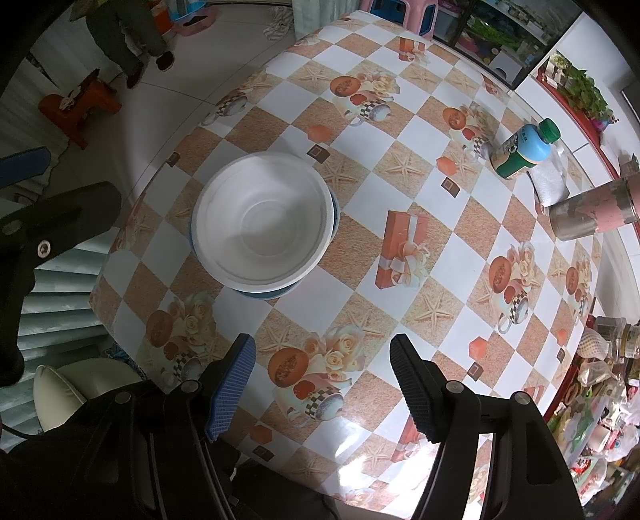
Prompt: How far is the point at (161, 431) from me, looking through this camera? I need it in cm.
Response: About 6 centimeters from the camera.

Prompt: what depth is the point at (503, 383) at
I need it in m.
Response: Approximately 0.26 meters.

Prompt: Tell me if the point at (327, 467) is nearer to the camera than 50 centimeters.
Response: yes

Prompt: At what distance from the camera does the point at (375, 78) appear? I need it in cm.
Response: 29 centimeters, roughly.

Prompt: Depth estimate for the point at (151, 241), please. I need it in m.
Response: That's 0.27 meters.

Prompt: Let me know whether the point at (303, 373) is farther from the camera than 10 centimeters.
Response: yes

